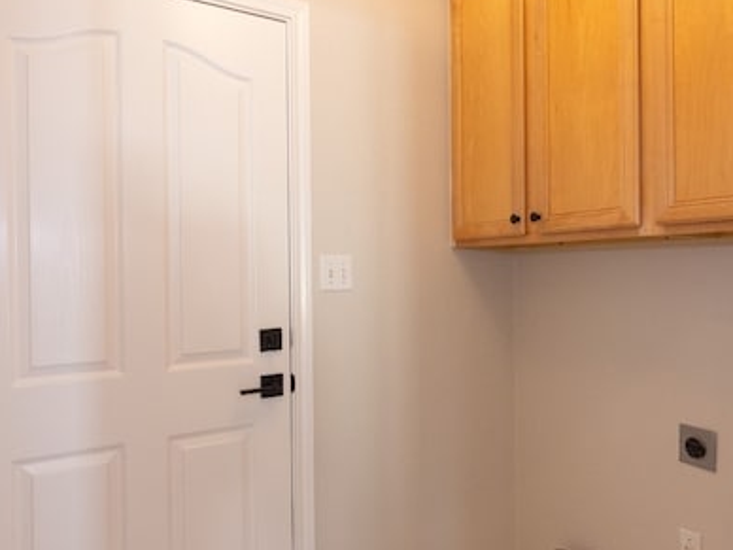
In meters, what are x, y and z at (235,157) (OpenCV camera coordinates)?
(-0.38, -0.35, 1.72)

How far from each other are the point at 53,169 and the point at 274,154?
0.57m

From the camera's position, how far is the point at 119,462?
63.5 inches

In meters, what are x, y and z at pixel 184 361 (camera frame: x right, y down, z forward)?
(-0.50, 0.24, 1.68)

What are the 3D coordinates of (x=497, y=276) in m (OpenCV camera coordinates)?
(0.53, 0.01, 2.21)

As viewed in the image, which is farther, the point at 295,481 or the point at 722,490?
the point at 295,481

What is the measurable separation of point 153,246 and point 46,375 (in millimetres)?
404

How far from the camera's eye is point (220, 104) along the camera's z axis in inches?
66.9

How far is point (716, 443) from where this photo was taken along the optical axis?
5.06 feet

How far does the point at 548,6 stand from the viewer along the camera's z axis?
161cm

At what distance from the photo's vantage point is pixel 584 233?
60.2 inches

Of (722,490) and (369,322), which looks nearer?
(722,490)

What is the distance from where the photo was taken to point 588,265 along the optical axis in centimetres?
194

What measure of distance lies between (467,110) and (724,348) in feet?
3.70

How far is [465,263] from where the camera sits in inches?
84.2

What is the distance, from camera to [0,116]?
1.46 meters

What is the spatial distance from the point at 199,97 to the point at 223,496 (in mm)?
1150

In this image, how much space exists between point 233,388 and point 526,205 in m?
1.04

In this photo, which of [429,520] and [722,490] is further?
[429,520]

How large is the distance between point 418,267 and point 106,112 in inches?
41.7

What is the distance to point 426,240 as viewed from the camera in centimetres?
206
